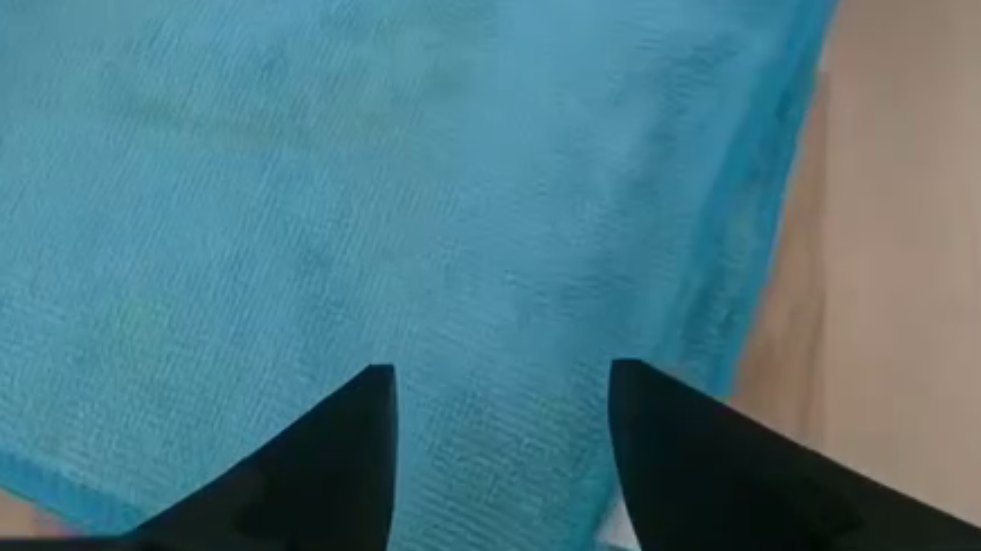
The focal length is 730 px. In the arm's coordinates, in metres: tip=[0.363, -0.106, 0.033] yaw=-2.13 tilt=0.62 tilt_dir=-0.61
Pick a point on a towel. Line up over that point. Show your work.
Towel: at (268, 122)
Going straight down, the gripper lands at: (475, 414)
Gap right in the image ≈ -0.045 m
Gap up in the image ≈ 0.062 m
Image right, in the arm's axes = (cos(yaw), sin(yaw)) = (cos(-2.13), sin(-2.13)) = (-0.531, -0.848)
Image up, in the arm's axes = (-sin(yaw), cos(yaw)) = (0.848, -0.531)
Move = gap right × image right + gap up × image up = -0.045 × (-0.531, -0.848) + 0.062 × (0.848, -0.531) = (0.076, 0.005) m
Target = tip + move = (0.363, -0.106) + (0.076, 0.005) = (0.439, -0.101) m
Distance to move = √(0.076² + 0.005²) = 0.076 m
Lined up before the move (within 0.02 m)? 0.076 ≥ 0.02, so no
